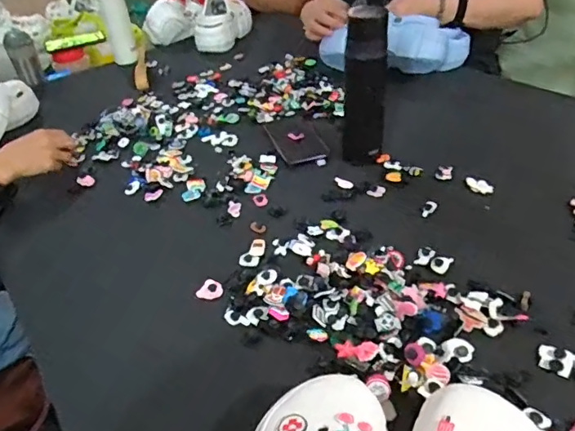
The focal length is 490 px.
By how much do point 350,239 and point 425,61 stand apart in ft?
1.709

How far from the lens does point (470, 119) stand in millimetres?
890

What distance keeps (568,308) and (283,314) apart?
1.039 ft

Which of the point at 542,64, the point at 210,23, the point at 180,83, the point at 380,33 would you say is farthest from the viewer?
the point at 542,64

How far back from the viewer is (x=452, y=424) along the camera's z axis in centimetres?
37.5

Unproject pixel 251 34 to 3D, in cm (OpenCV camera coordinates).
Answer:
(-10.1, -50.6, 136.5)

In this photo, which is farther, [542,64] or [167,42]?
[542,64]

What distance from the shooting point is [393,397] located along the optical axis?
0.480 metres

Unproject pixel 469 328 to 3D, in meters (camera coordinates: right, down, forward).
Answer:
(0.197, 0.123, 0.543)

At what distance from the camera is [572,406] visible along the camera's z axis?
0.474 m

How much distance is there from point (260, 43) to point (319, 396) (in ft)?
3.514

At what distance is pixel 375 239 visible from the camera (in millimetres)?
664

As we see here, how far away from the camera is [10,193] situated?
2.505 feet

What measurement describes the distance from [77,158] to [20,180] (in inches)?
5.53

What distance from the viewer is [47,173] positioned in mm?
805

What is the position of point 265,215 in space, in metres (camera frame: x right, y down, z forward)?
(-0.033, 0.001, 0.731)

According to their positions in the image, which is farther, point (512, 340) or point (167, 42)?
point (167, 42)

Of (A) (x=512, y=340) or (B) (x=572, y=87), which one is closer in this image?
(A) (x=512, y=340)

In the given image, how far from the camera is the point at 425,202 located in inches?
28.53

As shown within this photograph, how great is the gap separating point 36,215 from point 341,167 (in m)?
0.517

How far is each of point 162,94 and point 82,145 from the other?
24.2 cm

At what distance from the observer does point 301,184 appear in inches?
30.70

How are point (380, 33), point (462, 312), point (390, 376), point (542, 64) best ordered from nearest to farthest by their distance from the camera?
point (390, 376), point (462, 312), point (380, 33), point (542, 64)
